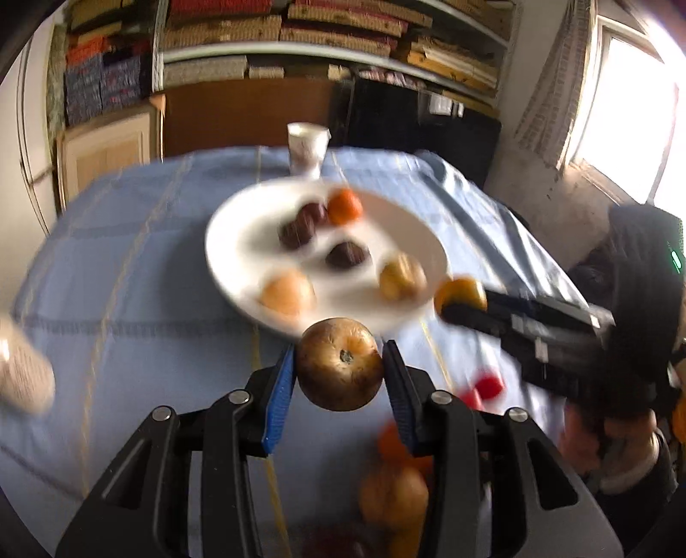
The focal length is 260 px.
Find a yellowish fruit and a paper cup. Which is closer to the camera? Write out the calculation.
Yellowish fruit: at (401, 280), depth ≈ 22.5 cm
Paper cup: at (308, 140), depth ≈ 38.1 cm
Depths: 22.5 < 38.1
Closer to the camera: yellowish fruit
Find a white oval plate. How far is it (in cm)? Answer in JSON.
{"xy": [244, 253], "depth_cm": 26.2}
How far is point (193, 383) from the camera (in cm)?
16.7
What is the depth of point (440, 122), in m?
1.117
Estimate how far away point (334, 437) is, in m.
0.161
